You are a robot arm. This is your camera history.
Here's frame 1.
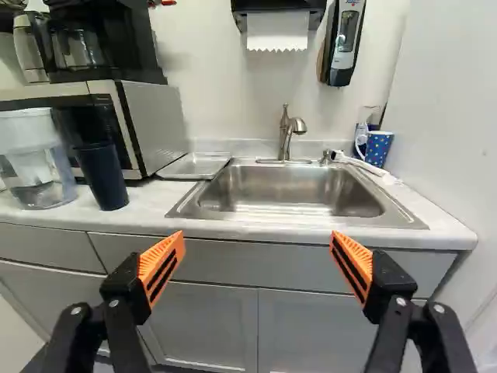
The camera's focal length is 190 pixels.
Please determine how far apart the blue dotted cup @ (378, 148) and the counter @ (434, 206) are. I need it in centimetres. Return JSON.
{"value_cm": 30.9}

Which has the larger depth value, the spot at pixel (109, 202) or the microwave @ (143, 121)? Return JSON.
{"value": "microwave @ (143, 121)"}

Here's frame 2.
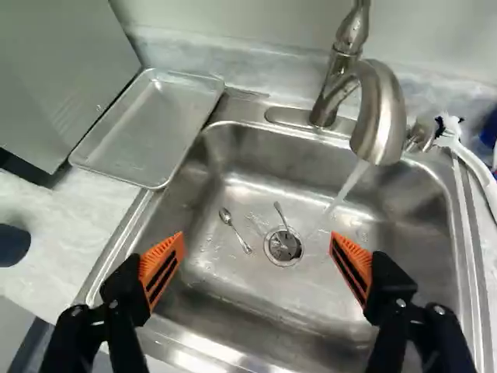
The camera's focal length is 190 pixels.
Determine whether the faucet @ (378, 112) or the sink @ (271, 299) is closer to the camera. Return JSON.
{"value": "faucet"}

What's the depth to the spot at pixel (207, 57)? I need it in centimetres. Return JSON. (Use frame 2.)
{"value_cm": 44.8}

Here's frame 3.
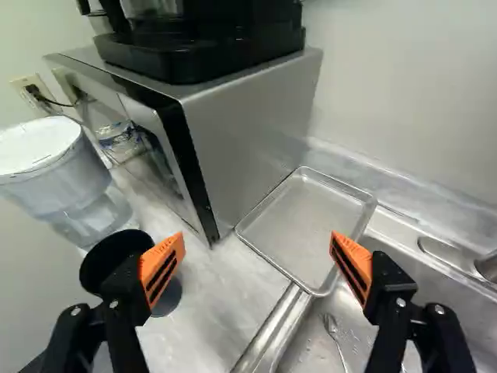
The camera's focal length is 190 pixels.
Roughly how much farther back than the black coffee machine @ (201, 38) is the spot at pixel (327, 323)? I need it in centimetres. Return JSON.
{"value_cm": 24.1}

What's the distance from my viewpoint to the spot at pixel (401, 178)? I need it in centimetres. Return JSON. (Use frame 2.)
{"value_cm": 40.5}

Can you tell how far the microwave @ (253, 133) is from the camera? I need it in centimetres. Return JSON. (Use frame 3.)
{"value_cm": 31.6}

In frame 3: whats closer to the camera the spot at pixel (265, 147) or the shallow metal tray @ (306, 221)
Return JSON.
{"value": "spot at pixel (265, 147)"}

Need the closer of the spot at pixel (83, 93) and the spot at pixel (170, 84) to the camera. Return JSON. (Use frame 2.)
{"value": "spot at pixel (83, 93)"}

